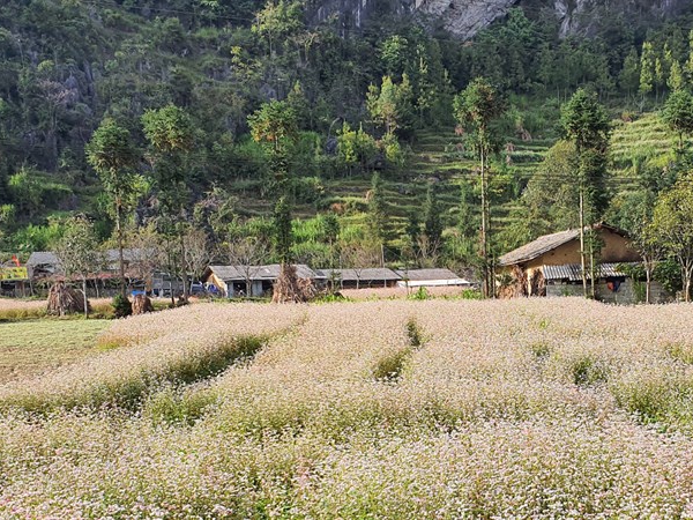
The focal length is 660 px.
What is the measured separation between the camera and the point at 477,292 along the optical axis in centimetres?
4170

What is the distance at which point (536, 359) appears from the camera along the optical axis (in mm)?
12655

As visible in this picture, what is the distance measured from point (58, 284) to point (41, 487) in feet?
118

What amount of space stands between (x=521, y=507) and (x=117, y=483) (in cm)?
365

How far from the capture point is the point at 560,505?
5.26 metres

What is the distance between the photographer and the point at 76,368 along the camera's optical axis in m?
13.2

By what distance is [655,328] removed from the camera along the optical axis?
603 inches

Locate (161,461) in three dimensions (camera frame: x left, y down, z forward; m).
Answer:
(1.87, 2.04, 6.76)

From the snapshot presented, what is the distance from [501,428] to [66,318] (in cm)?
3360

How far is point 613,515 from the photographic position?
17.6ft

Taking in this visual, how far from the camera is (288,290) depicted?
1434 inches

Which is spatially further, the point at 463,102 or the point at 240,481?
the point at 463,102

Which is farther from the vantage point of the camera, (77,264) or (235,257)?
(235,257)

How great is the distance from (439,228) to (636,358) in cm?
6692

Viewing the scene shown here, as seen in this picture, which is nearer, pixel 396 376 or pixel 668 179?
pixel 396 376

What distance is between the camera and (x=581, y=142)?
4099 centimetres

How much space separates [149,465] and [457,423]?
11.8 feet

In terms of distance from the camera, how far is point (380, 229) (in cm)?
7830

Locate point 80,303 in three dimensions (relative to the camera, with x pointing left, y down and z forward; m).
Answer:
(15.31, 2.49, 38.55)

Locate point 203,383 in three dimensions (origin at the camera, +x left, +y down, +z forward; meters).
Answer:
(2.58, 2.23, 12.09)

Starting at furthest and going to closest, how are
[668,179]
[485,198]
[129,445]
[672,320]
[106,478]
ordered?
[668,179] → [485,198] → [672,320] → [129,445] → [106,478]

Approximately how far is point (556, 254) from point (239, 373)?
33950 mm

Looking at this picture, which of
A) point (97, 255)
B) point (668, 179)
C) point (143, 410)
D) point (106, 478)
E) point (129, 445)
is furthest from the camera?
point (97, 255)
